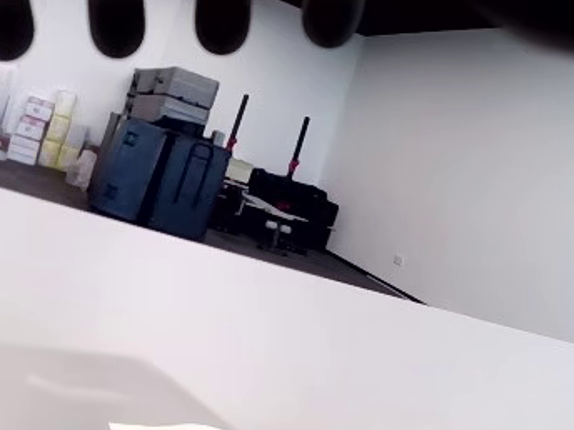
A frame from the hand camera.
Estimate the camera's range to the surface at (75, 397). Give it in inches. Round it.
5 inches
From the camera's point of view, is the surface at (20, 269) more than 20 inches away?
no
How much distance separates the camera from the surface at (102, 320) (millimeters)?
274 millimeters
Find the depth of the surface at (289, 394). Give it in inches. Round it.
11 inches
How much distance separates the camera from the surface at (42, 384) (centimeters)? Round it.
12 centimeters
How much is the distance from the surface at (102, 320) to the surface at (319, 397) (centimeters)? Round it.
9 centimeters
